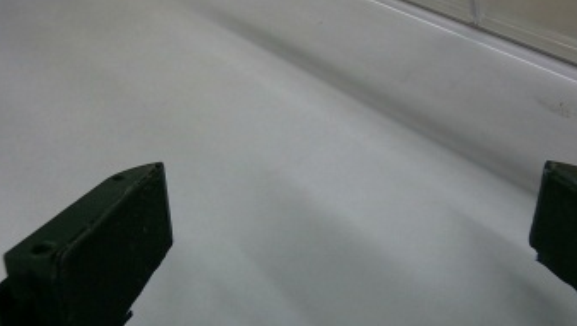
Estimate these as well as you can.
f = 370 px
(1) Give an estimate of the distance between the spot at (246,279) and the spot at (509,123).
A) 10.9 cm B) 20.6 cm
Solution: A
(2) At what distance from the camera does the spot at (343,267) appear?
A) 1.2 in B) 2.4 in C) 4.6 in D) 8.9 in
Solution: C
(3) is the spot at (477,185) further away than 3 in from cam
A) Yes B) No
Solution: A
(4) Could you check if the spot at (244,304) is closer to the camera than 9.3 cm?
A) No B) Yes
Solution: A
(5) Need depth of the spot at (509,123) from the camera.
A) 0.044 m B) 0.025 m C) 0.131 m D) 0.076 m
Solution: C
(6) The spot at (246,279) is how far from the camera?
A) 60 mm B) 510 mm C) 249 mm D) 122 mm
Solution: D
